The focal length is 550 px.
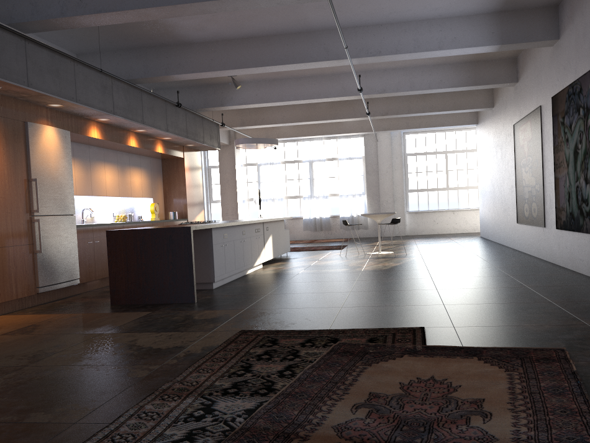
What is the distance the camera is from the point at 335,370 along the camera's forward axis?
356 centimetres

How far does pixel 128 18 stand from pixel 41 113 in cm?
208

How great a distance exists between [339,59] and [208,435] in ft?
23.8

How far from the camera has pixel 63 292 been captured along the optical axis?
811 centimetres

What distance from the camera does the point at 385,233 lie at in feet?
65.3

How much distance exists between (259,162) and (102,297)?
13428mm

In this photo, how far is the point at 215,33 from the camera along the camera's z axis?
884 centimetres

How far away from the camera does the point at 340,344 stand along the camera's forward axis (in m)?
4.24

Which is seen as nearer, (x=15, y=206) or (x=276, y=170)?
(x=15, y=206)

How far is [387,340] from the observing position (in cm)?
434

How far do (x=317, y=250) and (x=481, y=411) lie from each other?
12.0 m

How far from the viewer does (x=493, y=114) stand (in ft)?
45.9

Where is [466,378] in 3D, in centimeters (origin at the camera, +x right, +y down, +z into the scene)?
(102, 93, 322)

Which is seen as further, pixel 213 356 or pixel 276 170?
pixel 276 170

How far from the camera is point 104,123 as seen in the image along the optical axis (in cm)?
936

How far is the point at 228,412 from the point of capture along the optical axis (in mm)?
2907

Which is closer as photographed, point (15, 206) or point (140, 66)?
point (15, 206)

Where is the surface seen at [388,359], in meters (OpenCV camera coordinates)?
(0.65, 0.95, 3.77)

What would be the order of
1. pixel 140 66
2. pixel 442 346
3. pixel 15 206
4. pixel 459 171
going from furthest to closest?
1. pixel 459 171
2. pixel 140 66
3. pixel 15 206
4. pixel 442 346

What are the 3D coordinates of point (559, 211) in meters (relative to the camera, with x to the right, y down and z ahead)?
(4.17, -0.16, 8.54)

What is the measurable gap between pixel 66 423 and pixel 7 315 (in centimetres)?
443

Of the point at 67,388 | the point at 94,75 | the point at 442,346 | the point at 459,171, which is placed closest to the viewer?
the point at 67,388

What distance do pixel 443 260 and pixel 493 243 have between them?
434 centimetres
